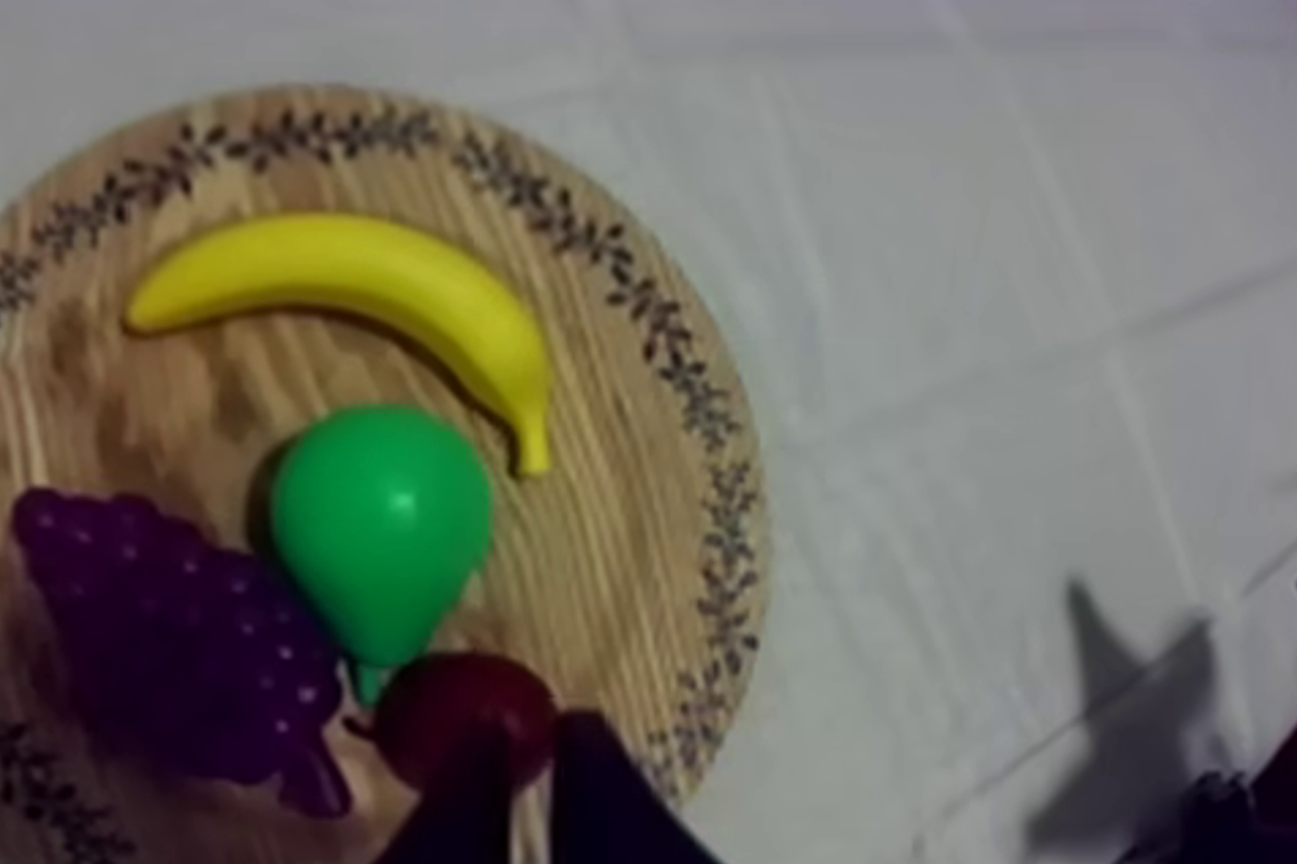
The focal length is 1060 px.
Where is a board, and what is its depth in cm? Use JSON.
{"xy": [655, 546], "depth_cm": 39.6}
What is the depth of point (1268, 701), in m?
0.512
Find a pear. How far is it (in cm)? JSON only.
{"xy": [380, 521], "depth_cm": 31.4}
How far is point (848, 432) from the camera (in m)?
0.442
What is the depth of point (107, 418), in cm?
34.7
